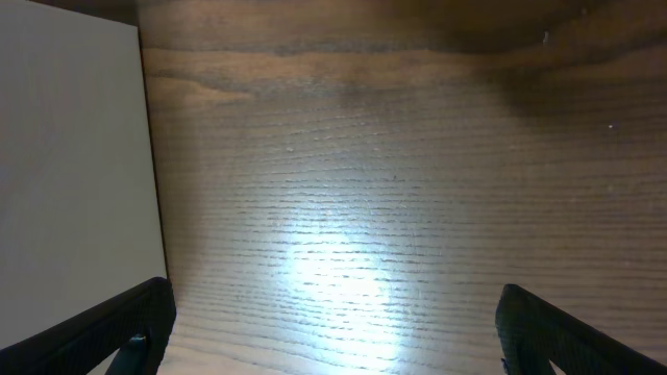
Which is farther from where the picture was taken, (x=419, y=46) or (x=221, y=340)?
(x=221, y=340)

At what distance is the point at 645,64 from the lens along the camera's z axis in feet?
0.459

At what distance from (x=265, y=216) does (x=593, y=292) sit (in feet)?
0.579

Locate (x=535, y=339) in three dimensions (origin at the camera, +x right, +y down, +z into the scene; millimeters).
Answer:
(49, 36, 79)

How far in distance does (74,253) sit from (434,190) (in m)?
0.171

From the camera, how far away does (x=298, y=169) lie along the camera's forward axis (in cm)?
18.6

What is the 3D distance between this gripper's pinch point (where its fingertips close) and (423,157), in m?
0.101

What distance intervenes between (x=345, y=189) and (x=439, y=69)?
75 millimetres

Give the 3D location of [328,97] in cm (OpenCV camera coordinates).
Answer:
(-0.1, -4.5, 17.2)

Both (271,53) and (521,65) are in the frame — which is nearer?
(521,65)

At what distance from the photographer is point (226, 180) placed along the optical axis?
0.198 m

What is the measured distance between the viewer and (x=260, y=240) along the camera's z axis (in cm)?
20.3

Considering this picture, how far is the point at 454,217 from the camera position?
174 millimetres

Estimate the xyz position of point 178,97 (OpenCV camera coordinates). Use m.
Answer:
(-0.086, -0.050, 0.191)

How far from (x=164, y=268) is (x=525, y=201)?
0.711 feet

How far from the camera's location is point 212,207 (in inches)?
8.06

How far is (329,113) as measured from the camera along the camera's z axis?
174 millimetres

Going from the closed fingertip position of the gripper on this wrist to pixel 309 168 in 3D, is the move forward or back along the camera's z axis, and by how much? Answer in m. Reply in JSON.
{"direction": "forward", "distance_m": 0.090}

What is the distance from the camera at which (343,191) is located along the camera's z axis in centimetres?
18.4

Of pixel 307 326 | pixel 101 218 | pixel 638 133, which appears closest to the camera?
pixel 638 133

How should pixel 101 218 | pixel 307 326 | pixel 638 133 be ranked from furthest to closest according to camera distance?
pixel 307 326 > pixel 101 218 > pixel 638 133

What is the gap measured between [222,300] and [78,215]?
0.335 ft

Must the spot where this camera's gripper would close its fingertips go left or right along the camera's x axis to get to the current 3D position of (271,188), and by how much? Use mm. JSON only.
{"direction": "left", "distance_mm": 33}

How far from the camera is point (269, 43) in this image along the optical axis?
0.172 metres

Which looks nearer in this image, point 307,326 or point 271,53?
point 271,53

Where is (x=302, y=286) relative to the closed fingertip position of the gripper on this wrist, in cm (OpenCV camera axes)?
(-1.7, 2.6, 11.0)

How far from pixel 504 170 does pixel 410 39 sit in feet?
0.254
